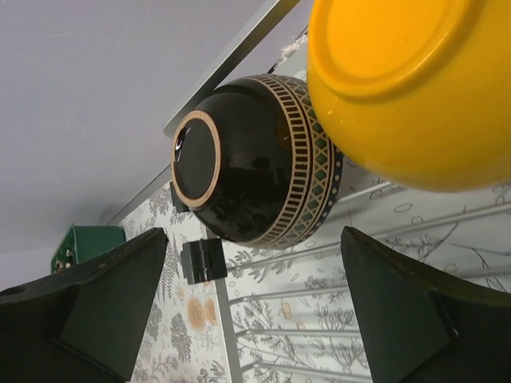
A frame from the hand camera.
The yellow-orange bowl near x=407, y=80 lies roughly 9.4cm from the fingertips.
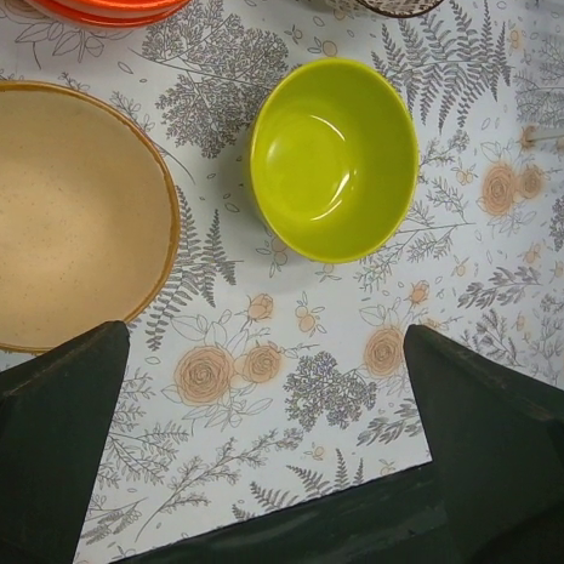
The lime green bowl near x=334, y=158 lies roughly 19.6cm from the fingertips.
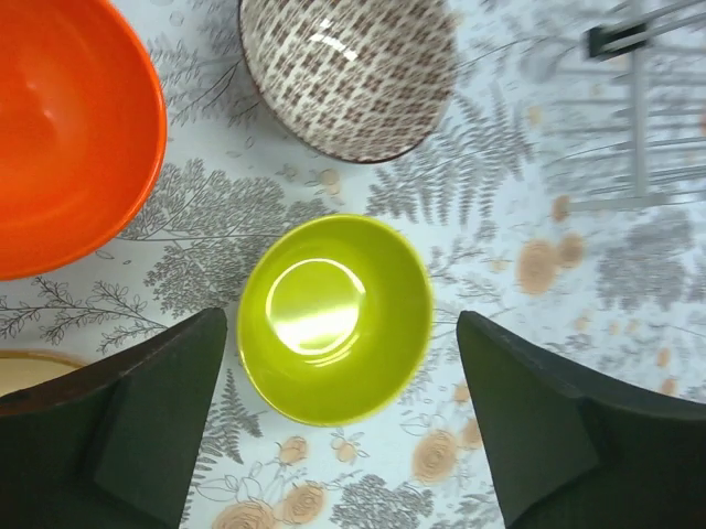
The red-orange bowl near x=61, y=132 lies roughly 13.5cm from the fingertips.
